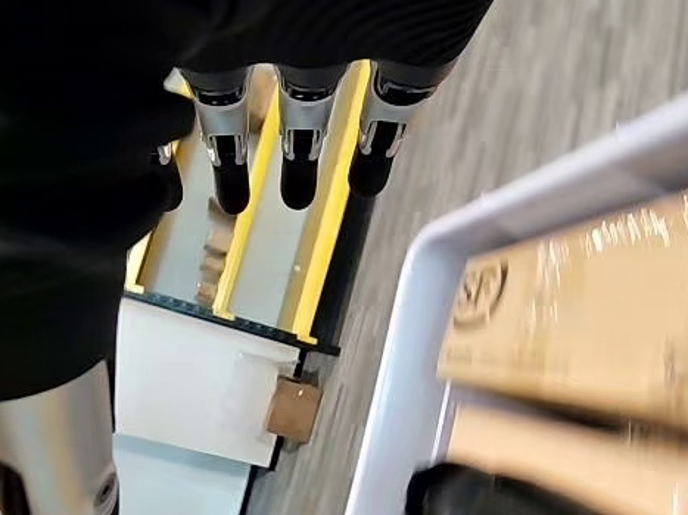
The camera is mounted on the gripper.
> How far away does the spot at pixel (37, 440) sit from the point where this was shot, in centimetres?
Roughly 6 cm
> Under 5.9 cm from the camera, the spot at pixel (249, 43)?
No
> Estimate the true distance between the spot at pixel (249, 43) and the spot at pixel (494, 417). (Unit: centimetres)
Roughly 46 cm
